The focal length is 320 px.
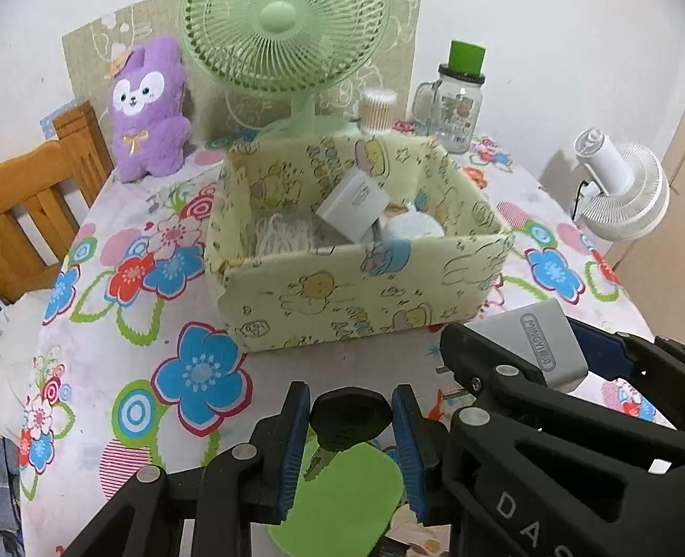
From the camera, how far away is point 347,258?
17.5 cm

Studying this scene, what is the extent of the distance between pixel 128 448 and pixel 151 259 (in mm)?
204

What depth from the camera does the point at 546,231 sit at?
1.208ft

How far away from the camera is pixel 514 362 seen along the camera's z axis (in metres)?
0.09

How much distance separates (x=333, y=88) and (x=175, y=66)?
274mm

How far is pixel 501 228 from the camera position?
20.4cm

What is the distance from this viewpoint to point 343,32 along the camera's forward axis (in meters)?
0.26

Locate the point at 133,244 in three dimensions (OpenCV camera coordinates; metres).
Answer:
(-0.249, -0.046, 0.326)

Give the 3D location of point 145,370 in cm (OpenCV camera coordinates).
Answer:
(-16.6, 7.4, 22.6)

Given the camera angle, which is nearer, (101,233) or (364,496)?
(364,496)

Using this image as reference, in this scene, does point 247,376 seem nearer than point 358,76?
Yes

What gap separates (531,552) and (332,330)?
204 millimetres

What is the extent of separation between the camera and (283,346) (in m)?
0.24

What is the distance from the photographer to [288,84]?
1.021ft

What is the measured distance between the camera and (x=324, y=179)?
0.989 feet

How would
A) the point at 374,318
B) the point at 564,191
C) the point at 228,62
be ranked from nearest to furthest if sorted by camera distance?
the point at 374,318
the point at 228,62
the point at 564,191

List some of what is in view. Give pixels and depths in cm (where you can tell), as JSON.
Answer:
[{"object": "green fan", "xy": [286, 21]}, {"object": "black-headed key", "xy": [349, 420], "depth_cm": 11.0}, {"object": "green mat", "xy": [339, 508], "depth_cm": 16.4}, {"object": "purple plush", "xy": [147, 110], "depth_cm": 35.4}, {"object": "yellow cartoon-print fabric box", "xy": [360, 304], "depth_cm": 21.0}, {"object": "wooden chair", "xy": [3, 209]}]

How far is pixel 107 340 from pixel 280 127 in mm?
371
